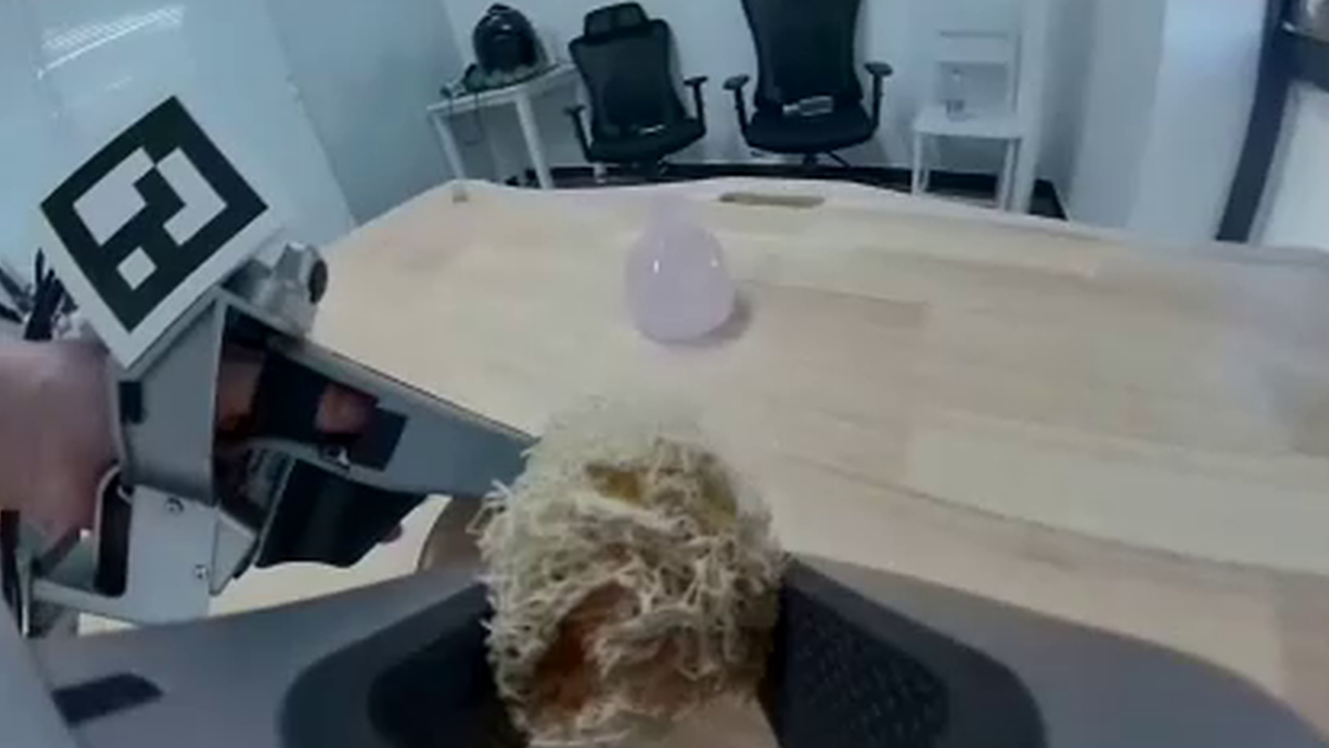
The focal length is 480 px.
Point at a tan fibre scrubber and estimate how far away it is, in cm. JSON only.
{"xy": [634, 563], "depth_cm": 6.6}
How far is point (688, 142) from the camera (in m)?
2.02
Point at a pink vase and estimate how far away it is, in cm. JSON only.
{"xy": [675, 277], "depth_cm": 31.7}
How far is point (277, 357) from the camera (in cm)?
12.0
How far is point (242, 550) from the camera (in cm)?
11.5
